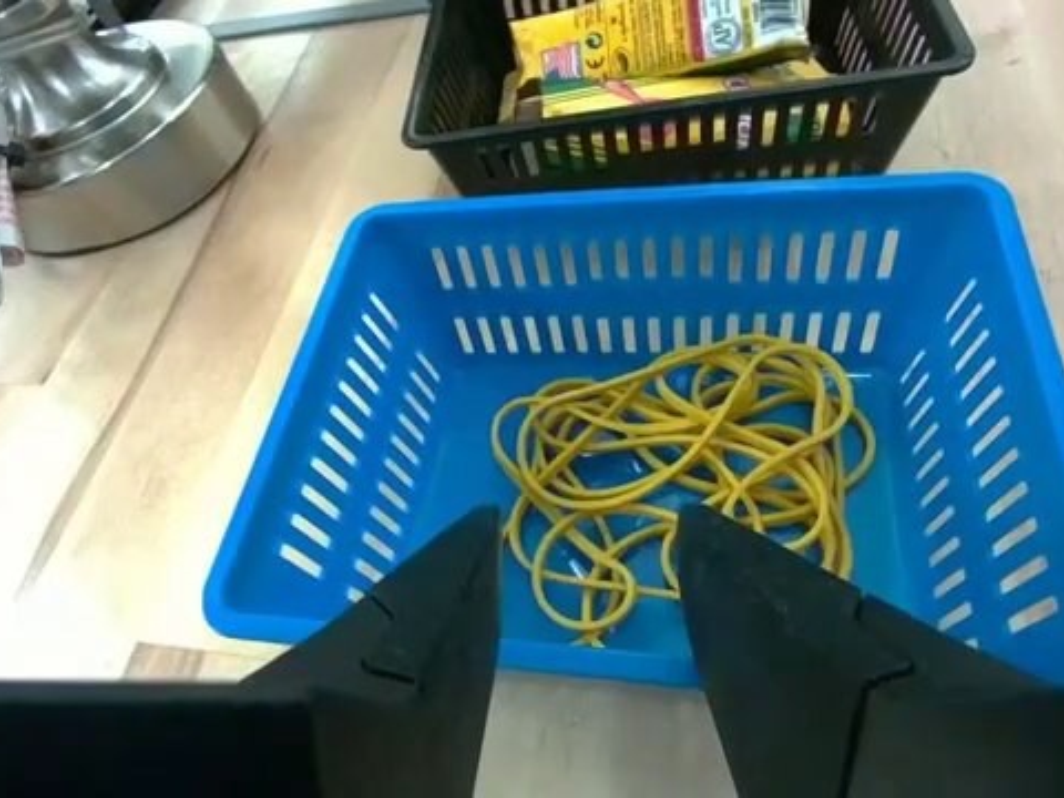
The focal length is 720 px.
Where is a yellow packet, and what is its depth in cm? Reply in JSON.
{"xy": [617, 36], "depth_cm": 23.1}
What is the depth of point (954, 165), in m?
0.23
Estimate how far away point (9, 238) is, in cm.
26.1
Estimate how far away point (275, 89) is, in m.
0.35
